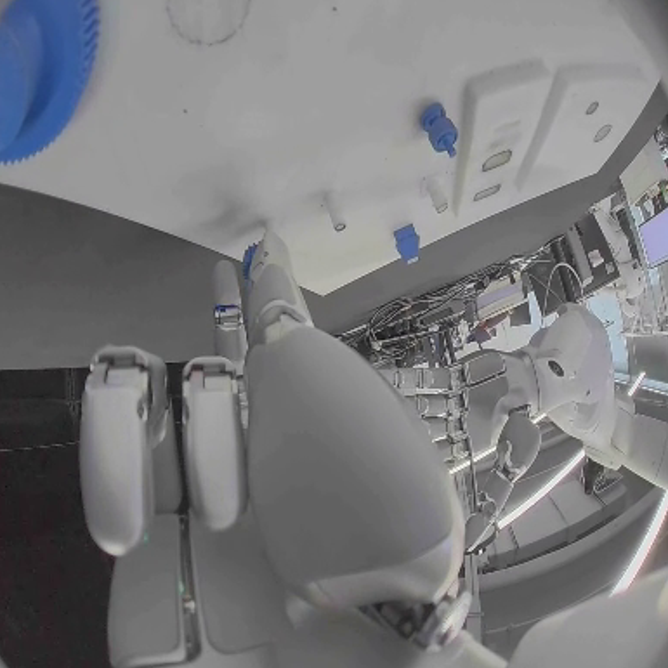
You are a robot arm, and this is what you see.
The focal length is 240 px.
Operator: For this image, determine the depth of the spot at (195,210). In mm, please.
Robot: 100mm
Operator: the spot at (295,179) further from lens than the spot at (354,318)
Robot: Nope
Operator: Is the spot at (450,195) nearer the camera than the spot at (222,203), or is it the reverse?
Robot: The spot at (222,203)
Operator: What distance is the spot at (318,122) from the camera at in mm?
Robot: 84mm
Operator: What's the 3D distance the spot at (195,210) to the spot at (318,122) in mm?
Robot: 70mm
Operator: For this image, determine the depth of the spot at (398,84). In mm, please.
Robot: 76mm
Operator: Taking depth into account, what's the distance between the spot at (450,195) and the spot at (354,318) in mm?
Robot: 374mm
